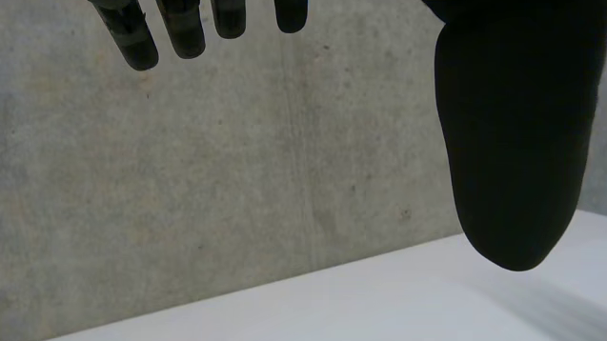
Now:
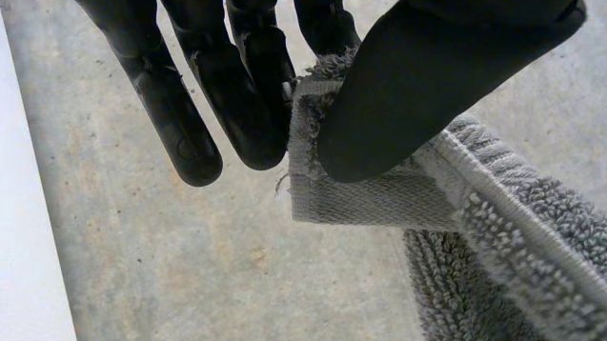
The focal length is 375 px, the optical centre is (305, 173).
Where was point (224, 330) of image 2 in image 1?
[93, 144]
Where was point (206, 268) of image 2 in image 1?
[78, 76]
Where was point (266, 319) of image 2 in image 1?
[141, 143]
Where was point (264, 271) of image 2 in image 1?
[146, 94]
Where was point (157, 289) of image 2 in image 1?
[16, 86]
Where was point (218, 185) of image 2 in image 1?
out of view
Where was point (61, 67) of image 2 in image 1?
out of view
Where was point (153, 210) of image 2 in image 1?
out of view
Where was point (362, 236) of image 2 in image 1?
[258, 82]
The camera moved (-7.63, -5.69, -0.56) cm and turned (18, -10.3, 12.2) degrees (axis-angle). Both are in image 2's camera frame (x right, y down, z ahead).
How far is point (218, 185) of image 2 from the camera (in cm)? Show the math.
Match in image 1: out of view, so can't triangulate
Estimated depth ≈ 68.3 cm
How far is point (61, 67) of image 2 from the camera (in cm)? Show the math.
Match in image 1: out of view, so can't triangulate
Estimated depth ≈ 71.3 cm
